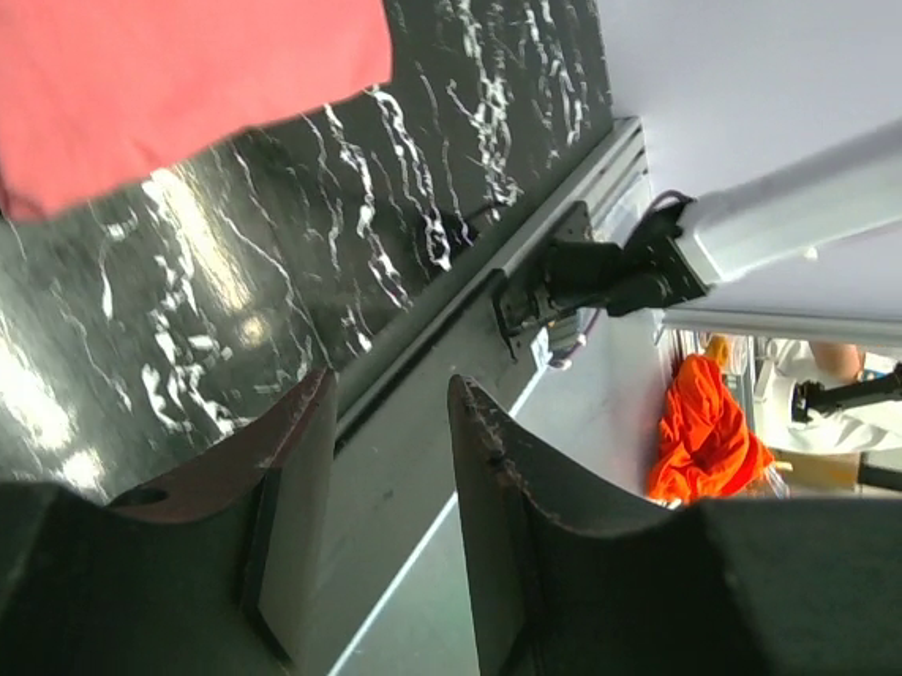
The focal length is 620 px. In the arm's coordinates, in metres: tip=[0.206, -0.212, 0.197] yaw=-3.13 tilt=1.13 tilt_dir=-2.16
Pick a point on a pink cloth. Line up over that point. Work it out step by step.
Pink cloth: at (89, 51)
Going straight down, the gripper lands at: (66, 334)
Error right in the picture: about -0.004 m
Error up in the picture: about 0.115 m
Picture right, in the arm's axes = (cos(yaw), sin(yaw)) = (cos(-3.13), sin(-3.13)) = (-1.000, -0.012)
Picture up, in the arm's axes = (-sin(yaw), cos(yaw)) = (0.012, -1.000)
Move = error right * picture right + error up * picture up = -0.004 * (-1.000, -0.012) + 0.115 * (0.012, -1.000) = (0.005, -0.115) m
Target = tip + move = (0.206, -0.212) + (0.005, -0.115) = (0.211, -0.327) m
Length of the move = sqrt(0.005^2 + (-0.115)^2) = 0.115 m
Already lined up (within 0.02 m)? 0.115 >= 0.02, so no
